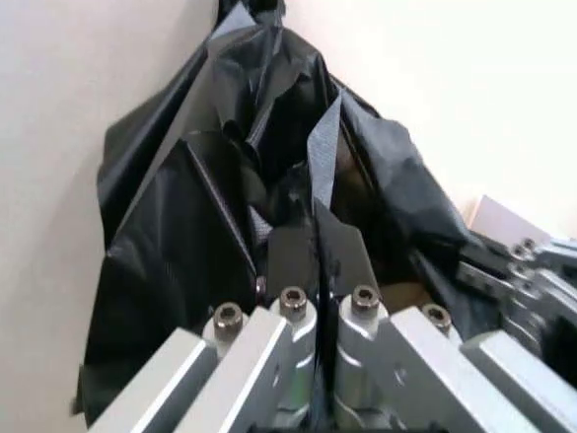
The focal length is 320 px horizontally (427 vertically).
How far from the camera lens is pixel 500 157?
2.300ft

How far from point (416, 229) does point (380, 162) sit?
0.132 ft

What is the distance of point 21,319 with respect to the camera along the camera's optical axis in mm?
333

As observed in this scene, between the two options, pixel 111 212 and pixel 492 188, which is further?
pixel 492 188

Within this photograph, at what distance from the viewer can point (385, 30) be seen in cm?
43.2

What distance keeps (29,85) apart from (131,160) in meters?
0.10

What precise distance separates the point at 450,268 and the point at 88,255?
35.4cm

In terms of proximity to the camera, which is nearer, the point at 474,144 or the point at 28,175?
the point at 28,175

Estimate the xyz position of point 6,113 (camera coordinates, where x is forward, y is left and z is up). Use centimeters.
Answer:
(26.6, 24.3, 6.6)

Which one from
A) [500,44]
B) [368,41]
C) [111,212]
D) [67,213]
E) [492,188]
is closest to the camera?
[111,212]

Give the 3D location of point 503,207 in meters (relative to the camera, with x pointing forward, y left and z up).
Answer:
(0.684, -0.461, 0.014)

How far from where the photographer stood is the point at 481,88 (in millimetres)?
580

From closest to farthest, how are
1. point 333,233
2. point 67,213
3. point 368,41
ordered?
point 333,233 < point 67,213 < point 368,41

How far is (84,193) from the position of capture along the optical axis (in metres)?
0.32

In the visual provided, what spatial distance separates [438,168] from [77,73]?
57.4cm

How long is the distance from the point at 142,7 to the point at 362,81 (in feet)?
0.94

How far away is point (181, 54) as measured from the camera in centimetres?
31.8

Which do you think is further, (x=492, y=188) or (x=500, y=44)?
(x=492, y=188)

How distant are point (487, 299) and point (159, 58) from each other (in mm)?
314

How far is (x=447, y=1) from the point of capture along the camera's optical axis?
18.40 inches

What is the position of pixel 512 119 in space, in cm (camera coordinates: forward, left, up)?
(66.8, -46.8, 15.1)

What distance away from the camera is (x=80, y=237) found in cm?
33.3

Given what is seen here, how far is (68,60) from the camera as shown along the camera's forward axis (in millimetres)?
274
